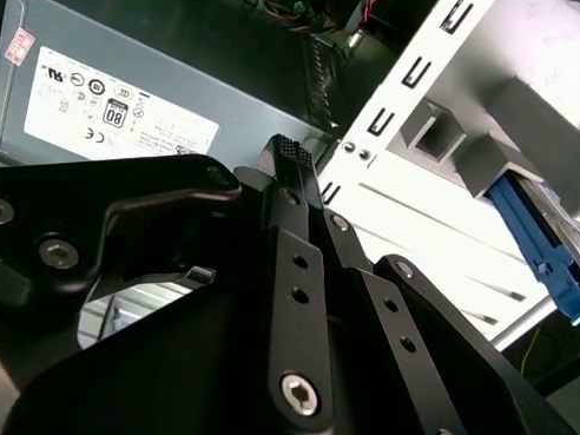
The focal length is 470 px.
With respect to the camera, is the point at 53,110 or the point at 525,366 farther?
the point at 525,366

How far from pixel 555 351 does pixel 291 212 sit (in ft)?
6.423

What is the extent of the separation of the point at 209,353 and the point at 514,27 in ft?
1.089

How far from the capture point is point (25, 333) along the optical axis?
6.7 centimetres

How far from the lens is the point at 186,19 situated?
219 millimetres

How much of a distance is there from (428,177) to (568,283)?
15.3cm

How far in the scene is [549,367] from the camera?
1.810m

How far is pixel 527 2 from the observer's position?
31.1cm

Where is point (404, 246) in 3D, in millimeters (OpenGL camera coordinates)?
(106, -27, -442)

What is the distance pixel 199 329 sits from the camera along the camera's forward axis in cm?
7.7

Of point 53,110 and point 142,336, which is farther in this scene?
point 53,110

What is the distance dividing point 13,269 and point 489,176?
0.342 meters

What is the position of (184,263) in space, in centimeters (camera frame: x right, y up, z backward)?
(-2.4, -1.1, -10.6)

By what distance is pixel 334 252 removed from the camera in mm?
114

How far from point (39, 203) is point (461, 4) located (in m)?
0.143

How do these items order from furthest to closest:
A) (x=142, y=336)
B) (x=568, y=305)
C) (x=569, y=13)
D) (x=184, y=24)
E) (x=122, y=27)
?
1. (x=569, y=13)
2. (x=568, y=305)
3. (x=184, y=24)
4. (x=122, y=27)
5. (x=142, y=336)

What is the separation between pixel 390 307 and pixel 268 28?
0.222 metres

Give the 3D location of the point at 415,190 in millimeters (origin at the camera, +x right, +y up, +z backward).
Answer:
(106, 23, -405)

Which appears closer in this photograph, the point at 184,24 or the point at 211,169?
the point at 211,169

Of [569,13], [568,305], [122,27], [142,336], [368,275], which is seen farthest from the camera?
[569,13]

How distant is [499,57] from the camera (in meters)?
0.332

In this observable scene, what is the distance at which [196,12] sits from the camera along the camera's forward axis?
0.233 metres

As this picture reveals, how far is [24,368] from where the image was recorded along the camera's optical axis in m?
0.063
